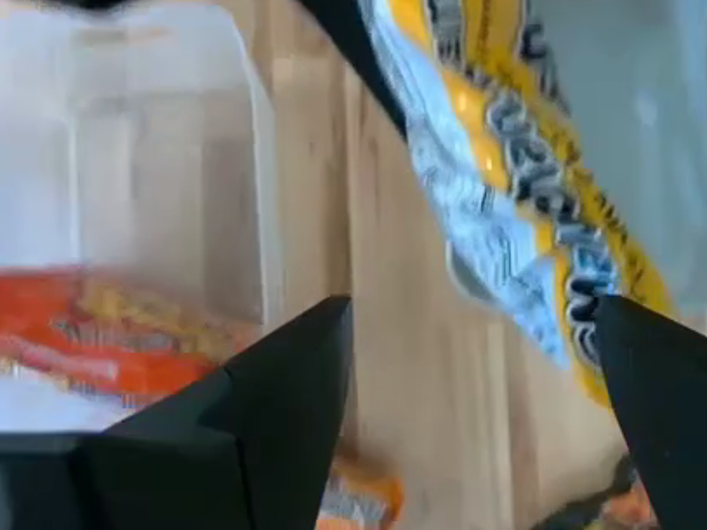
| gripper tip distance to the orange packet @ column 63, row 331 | 19.7 cm. |
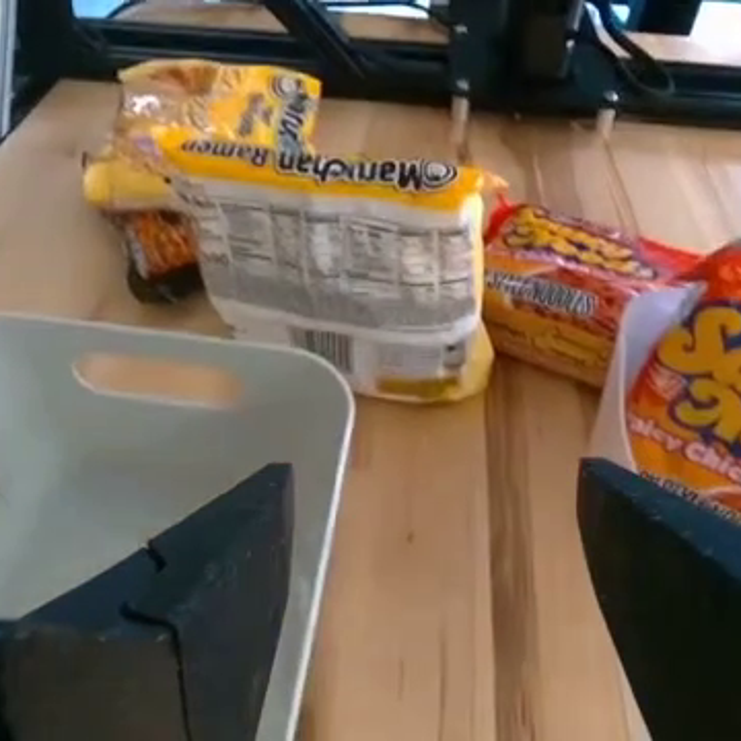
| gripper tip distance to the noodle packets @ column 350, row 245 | 15.5 cm. |
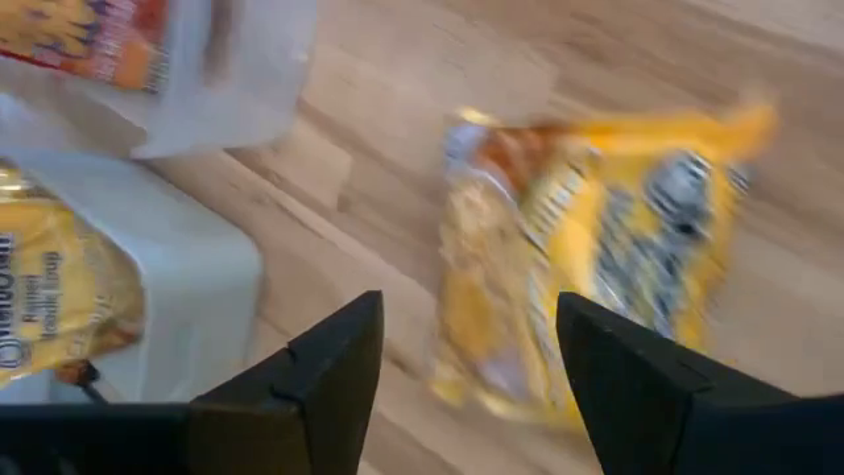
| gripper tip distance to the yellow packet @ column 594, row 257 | 6.8 cm. |
